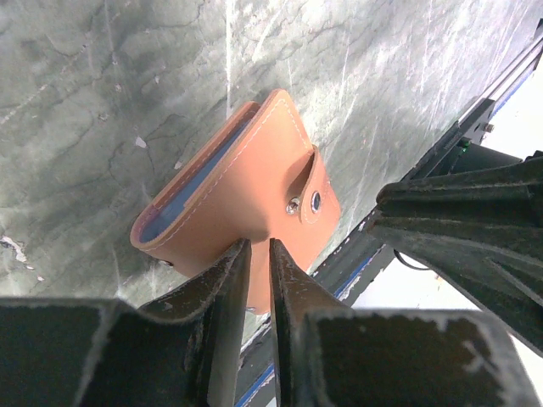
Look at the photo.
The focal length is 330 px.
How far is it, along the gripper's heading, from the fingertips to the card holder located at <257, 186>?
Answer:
approx. 10 mm
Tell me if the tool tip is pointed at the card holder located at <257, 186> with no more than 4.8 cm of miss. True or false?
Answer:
true
